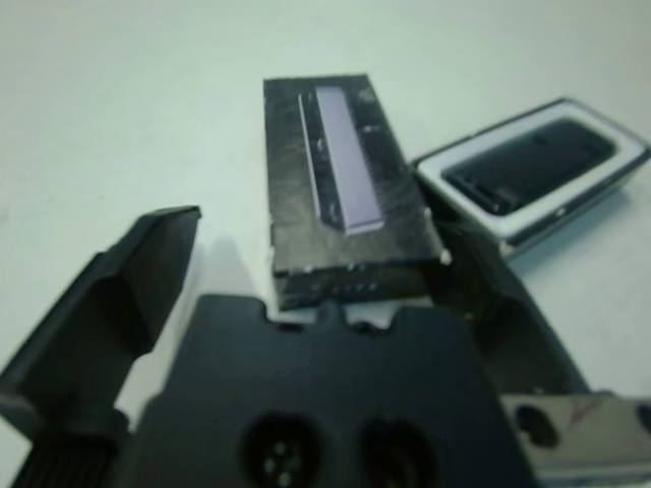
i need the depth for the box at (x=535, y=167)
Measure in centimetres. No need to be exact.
10
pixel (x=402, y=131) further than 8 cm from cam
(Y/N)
Y
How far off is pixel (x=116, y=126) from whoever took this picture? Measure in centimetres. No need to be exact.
13
